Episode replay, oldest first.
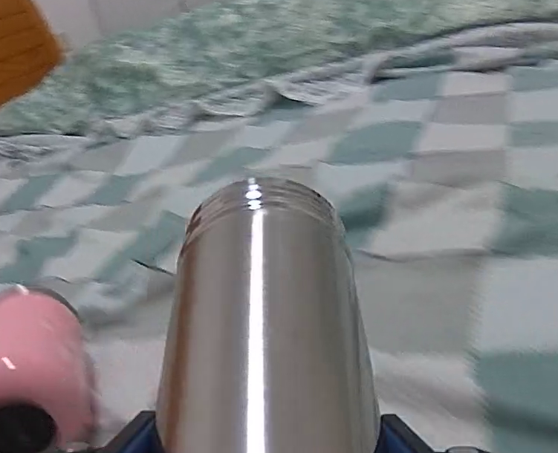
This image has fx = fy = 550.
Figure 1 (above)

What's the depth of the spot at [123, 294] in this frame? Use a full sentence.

Measured from the camera, the spot at [123, 294] is 439 mm away.

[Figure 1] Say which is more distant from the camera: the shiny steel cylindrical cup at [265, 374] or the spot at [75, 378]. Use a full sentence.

Between the spot at [75, 378] and the shiny steel cylindrical cup at [265, 374], the one that lies farther from the camera is the spot at [75, 378].

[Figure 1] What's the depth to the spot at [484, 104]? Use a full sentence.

The camera is separated from the spot at [484, 104] by 629 mm.

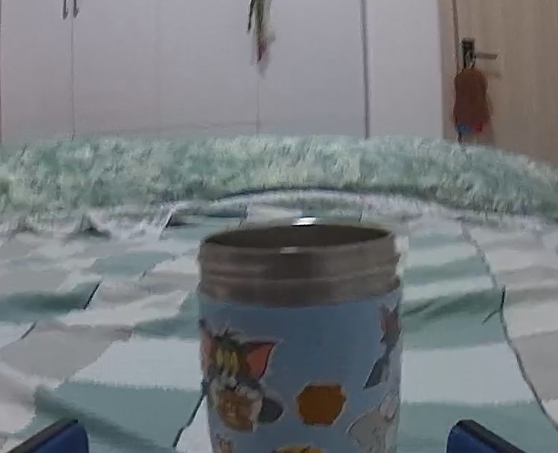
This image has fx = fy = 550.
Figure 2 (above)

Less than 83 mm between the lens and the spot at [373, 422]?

No

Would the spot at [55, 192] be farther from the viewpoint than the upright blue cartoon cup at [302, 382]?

Yes

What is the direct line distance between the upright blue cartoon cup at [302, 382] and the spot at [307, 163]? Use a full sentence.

The distance separating the upright blue cartoon cup at [302, 382] and the spot at [307, 163] is roughly 855 mm.

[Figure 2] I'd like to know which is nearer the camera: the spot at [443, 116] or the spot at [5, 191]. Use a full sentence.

Between the spot at [5, 191] and the spot at [443, 116], the nearer to the camera turns out to be the spot at [5, 191].

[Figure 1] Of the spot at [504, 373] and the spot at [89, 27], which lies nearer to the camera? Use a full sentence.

The nearer to the camera, of the spot at [504, 373] and the spot at [89, 27], is the spot at [504, 373].

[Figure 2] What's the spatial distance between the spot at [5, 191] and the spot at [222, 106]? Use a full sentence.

Measured in 3D, the distance from the spot at [5, 191] to the spot at [222, 106] is 1168 mm.

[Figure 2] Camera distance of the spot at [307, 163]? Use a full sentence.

Measured from the camera, the spot at [307, 163] is 1015 mm away.

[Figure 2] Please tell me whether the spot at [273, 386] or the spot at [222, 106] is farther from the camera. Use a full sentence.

Out of the spot at [273, 386] and the spot at [222, 106], the one further from the camera is the spot at [222, 106].

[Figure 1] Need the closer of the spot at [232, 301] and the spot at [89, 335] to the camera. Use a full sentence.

In the comparison between the spot at [232, 301] and the spot at [89, 335], the closer to the camera is the spot at [232, 301].

